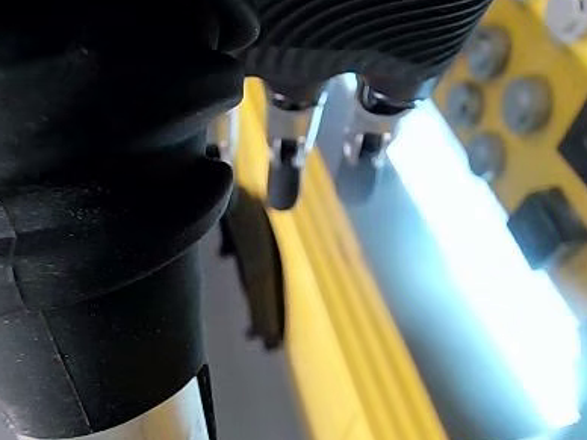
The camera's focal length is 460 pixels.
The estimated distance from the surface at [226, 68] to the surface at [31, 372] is 5.7 centimeters.
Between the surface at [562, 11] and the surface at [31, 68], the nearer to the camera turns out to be the surface at [31, 68].
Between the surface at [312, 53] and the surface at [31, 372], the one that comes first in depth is the surface at [31, 372].
